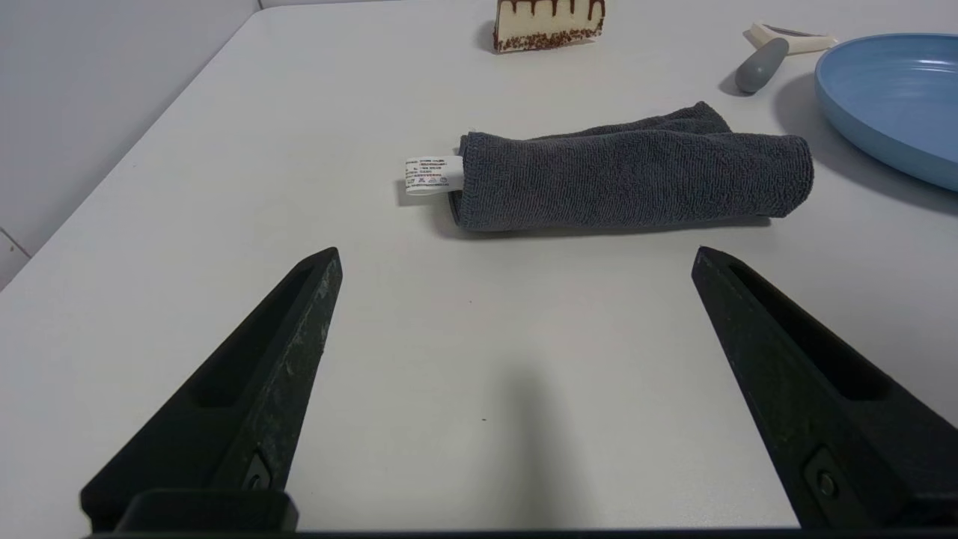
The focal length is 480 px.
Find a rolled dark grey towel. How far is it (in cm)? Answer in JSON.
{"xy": [629, 176], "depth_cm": 22.9}
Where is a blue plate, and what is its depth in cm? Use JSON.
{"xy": [860, 120], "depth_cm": 27.0}
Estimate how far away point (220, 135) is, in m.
0.343
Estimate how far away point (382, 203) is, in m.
0.279
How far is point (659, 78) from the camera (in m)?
0.377
